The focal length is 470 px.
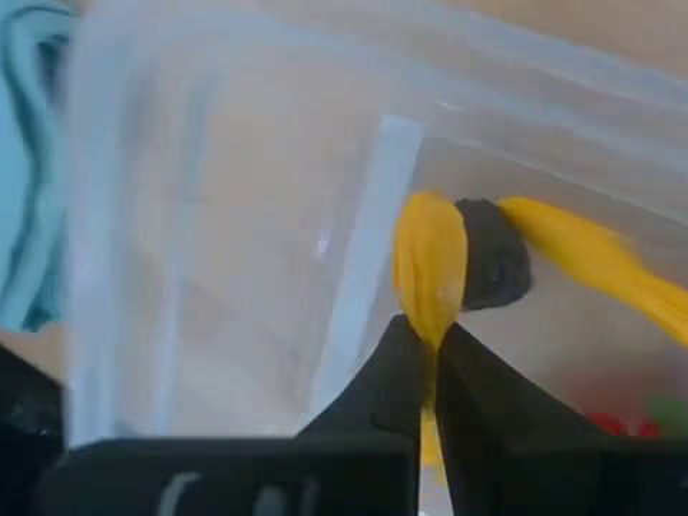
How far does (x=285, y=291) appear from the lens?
158mm

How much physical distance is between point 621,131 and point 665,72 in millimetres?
15

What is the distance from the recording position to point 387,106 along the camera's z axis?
0.12 m

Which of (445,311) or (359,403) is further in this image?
(445,311)

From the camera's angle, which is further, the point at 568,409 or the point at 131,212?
the point at 131,212

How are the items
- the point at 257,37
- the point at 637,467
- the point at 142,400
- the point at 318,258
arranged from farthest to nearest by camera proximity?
the point at 142,400, the point at 318,258, the point at 257,37, the point at 637,467

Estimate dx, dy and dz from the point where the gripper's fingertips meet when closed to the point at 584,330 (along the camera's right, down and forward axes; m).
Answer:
(0.047, 0.002, 0.019)

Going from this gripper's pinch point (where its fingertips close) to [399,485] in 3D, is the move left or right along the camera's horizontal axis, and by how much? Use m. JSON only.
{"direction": "left", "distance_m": 0.016}

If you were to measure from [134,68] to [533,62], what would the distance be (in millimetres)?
114

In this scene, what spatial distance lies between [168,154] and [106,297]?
69 millimetres

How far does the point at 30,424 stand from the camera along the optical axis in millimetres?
220

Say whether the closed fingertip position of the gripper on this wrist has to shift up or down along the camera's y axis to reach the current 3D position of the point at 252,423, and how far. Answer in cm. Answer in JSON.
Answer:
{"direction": "down", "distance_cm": 4.7}

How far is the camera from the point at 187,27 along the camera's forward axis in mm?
134

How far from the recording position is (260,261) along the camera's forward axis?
15.6cm

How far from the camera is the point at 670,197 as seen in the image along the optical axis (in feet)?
0.35

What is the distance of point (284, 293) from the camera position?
158 mm

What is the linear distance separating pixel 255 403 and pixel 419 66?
0.14m

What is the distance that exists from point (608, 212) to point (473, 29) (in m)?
0.06

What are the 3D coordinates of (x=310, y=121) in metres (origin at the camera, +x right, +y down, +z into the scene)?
(-0.009, -0.038, 0.132)

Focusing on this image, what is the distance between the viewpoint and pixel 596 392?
5.15 inches

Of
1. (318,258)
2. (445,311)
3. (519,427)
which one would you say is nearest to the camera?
(519,427)

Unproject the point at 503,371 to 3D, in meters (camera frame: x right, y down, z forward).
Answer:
(0.025, 0.018, 0.070)

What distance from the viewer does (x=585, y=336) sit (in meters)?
0.13

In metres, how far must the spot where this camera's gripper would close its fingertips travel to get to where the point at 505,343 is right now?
0.04

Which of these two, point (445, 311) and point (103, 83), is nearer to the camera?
point (445, 311)

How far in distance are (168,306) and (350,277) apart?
0.07 meters

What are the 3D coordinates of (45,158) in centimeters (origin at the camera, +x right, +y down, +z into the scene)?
(-8.9, -3.0, 14.8)
